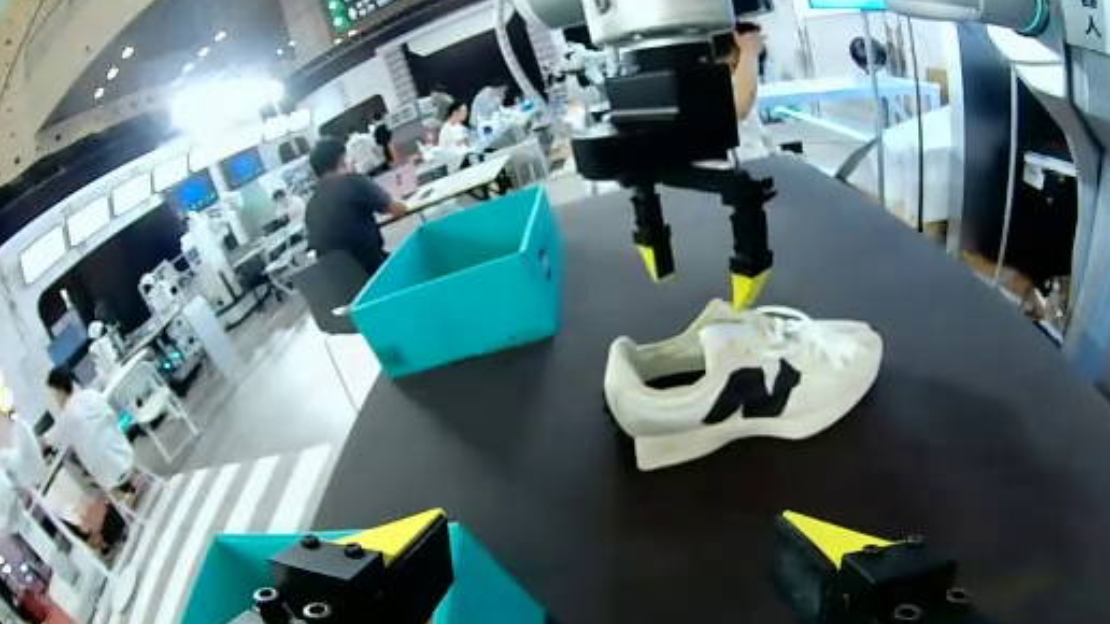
Judging by the image, how wide do you think the shoe is in inches? Tell me briefly.
Something like 4.9 inches.
Is the shoe or the teal box located at x=470, y=287 the nearer one? Tell me briefly.
Should be the shoe.
Determine the distance from the teal box located at x=470, y=287 to the shoe located at x=779, y=373. Report lengths in inches. Tell me briefly.
My estimate is 16.7 inches.
